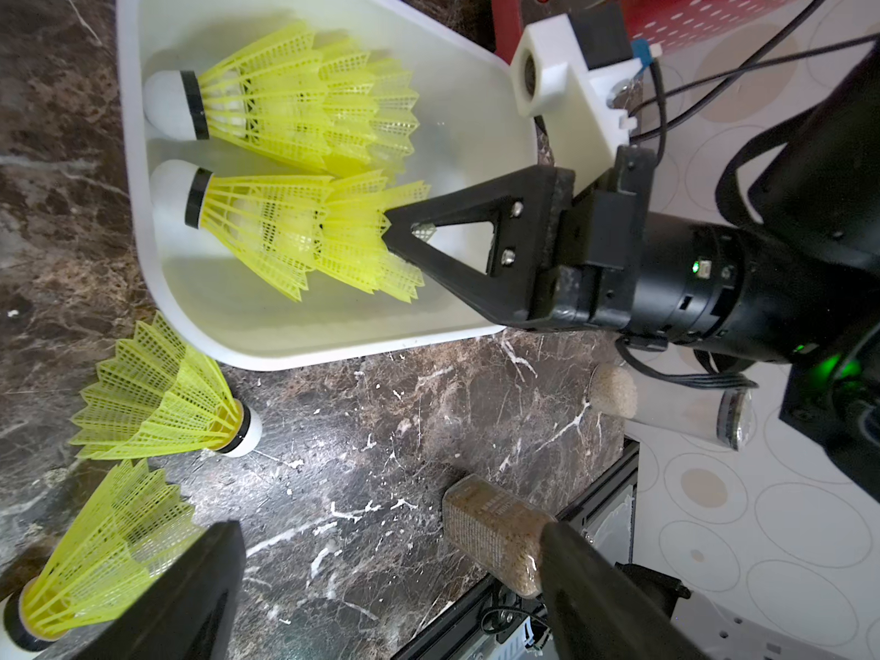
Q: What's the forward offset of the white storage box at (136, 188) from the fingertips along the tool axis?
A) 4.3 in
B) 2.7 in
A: B
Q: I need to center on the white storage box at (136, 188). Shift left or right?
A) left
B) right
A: A
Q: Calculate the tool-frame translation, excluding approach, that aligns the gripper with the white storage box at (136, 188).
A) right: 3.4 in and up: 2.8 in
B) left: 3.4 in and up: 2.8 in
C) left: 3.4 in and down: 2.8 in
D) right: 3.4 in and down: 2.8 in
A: B
